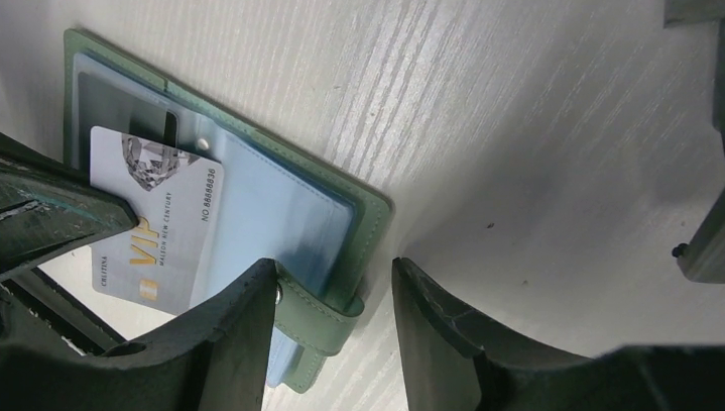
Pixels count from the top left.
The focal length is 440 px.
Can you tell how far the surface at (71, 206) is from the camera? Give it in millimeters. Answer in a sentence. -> Along the camera's viewing axis, the surface at (71, 206) is 169 mm out.
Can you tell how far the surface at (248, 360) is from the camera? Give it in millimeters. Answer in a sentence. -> Along the camera's viewing axis, the surface at (248, 360) is 99 mm out.
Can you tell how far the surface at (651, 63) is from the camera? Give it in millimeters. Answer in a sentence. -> Along the camera's viewing axis, the surface at (651, 63) is 108 mm out.
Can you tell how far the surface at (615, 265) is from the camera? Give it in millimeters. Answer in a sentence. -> Along the camera's viewing axis, the surface at (615, 265) is 124 mm out.
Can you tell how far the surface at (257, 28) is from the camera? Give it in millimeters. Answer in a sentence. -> Along the camera's viewing axis, the surface at (257, 28) is 147 mm out.
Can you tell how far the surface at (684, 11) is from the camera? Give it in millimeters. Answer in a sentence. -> Along the camera's viewing axis, the surface at (684, 11) is 103 mm out.
